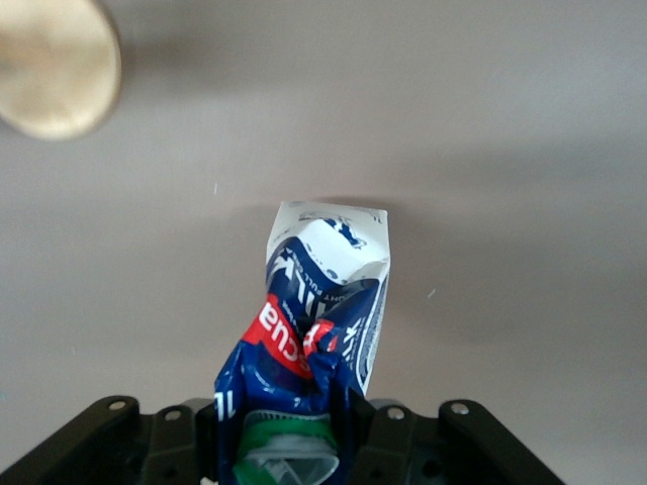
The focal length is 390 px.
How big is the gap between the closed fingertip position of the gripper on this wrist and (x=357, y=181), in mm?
210

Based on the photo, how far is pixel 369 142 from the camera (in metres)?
0.326

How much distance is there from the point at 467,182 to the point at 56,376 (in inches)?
17.75

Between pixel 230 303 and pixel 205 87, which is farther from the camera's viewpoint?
pixel 230 303

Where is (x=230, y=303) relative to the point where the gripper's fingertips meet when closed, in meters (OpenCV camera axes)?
(-0.080, -0.008, 0.207)

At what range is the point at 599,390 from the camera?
369mm

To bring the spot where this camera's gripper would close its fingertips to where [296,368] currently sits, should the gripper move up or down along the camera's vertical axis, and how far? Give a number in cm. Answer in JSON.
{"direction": "up", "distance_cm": 2.4}

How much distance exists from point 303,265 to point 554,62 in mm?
282

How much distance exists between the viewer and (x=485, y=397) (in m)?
0.379

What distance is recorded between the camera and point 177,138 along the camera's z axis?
1.100 ft

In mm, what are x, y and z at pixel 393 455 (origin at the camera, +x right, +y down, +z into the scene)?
(16, 50, 93)

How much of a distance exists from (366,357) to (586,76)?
0.299 m

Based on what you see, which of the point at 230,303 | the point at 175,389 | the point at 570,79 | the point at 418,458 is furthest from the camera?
the point at 175,389

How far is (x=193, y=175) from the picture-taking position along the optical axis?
342mm

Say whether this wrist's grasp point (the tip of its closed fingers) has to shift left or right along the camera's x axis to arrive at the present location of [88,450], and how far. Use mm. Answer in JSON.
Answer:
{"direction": "left", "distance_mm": 45}

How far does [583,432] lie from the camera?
0.382m

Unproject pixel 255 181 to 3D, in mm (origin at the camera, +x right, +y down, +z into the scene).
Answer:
(-62, -57, 340)

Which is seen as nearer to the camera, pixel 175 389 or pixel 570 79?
pixel 570 79

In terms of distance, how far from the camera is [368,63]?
0.310 m

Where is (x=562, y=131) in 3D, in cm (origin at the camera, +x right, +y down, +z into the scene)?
(19.0, -9.3, 31.3)

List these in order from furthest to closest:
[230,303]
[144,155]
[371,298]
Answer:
1. [230,303]
2. [144,155]
3. [371,298]

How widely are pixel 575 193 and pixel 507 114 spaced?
8.9 cm

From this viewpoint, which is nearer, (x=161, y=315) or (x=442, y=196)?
(x=442, y=196)

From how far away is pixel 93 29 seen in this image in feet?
1.010

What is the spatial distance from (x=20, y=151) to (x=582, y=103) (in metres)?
0.479

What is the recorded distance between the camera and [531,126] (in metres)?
0.314

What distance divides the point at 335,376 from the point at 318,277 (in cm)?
4.2
